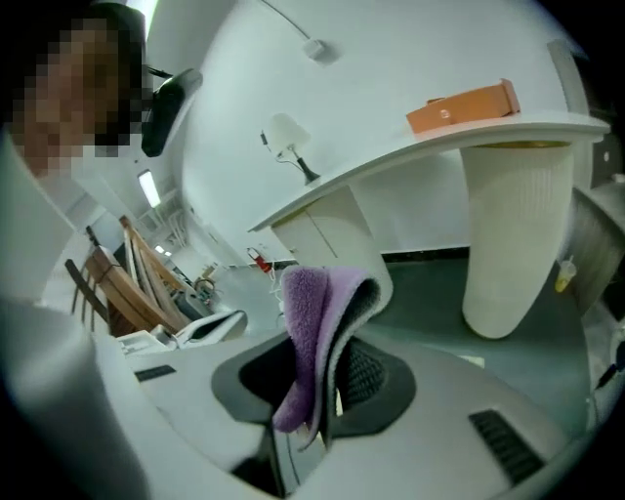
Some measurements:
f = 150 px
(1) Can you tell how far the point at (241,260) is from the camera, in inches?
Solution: 122.1 in.
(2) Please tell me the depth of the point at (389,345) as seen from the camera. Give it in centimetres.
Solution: 6.9 cm.
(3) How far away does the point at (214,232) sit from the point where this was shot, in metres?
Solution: 2.930 m.
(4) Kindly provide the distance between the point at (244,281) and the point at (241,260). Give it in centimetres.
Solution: 78.4 cm.
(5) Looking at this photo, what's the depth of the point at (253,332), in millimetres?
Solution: 1278 mm.
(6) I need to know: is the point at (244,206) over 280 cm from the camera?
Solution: No.
